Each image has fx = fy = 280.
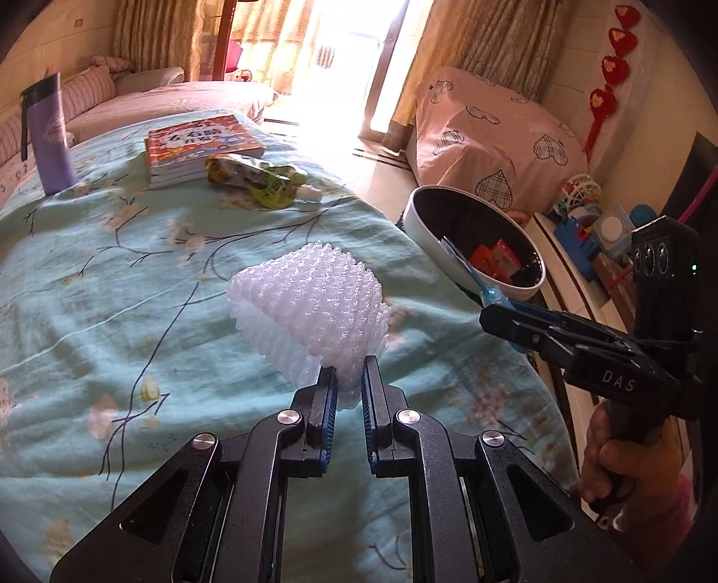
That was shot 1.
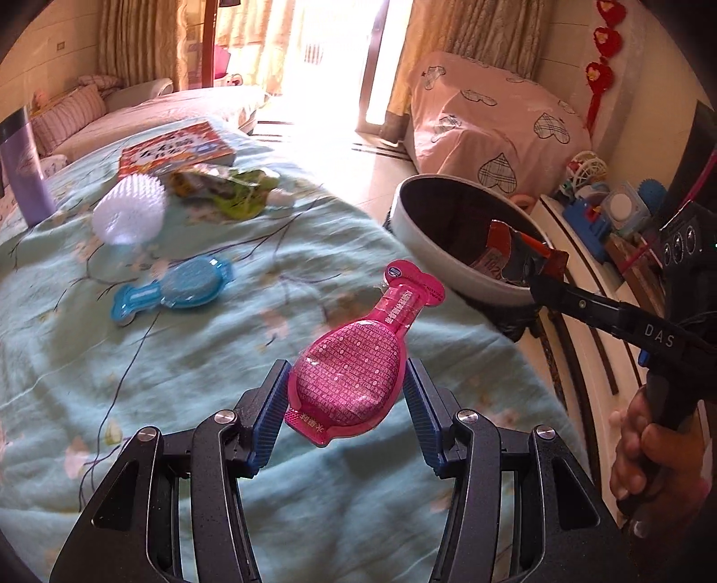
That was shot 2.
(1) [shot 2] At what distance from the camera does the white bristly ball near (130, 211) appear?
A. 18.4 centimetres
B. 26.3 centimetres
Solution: A.
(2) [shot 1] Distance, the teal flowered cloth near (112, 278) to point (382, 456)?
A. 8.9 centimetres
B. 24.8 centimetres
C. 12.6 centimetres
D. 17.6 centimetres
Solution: B.
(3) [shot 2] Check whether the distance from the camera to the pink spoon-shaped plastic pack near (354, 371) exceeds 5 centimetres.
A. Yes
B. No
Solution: A.
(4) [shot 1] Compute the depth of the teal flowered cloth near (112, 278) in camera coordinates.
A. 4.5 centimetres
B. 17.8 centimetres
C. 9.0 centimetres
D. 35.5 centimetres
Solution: B.
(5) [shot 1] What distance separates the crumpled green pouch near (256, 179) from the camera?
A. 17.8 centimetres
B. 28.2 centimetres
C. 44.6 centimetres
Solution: B.
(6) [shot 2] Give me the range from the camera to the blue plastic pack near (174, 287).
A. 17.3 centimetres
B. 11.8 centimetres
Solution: A.
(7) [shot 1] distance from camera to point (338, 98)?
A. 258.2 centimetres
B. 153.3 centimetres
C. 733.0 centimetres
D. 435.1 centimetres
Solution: A.
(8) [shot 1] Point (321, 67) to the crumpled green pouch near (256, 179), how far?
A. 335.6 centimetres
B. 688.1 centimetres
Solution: A.
